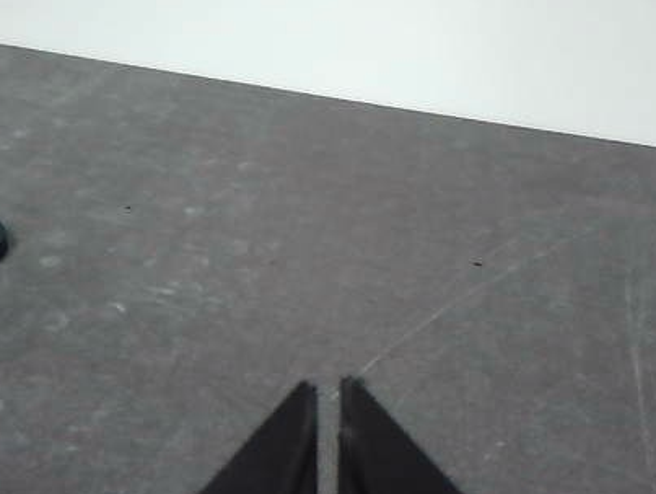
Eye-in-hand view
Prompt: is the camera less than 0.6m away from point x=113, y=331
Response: Yes.

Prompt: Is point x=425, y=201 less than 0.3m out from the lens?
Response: No.

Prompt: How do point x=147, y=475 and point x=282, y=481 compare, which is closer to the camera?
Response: Point x=282, y=481.

